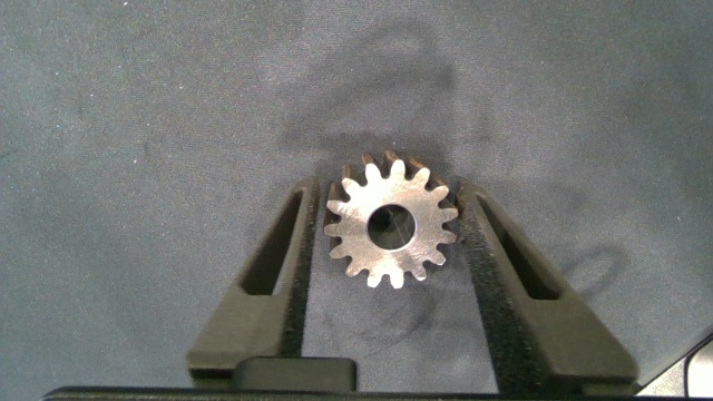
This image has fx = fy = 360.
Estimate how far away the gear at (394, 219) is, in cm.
11.7
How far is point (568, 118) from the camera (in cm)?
13.3
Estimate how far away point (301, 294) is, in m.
0.085
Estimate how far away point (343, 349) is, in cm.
15.5
